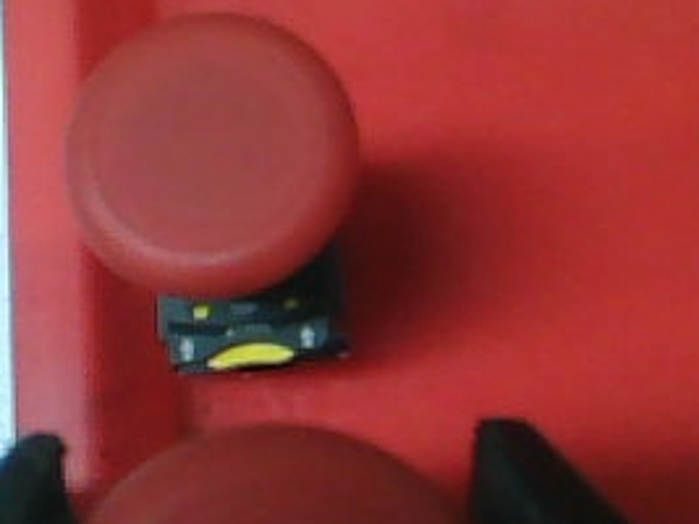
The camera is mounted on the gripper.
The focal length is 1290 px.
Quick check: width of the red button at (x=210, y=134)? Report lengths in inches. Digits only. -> 1.5
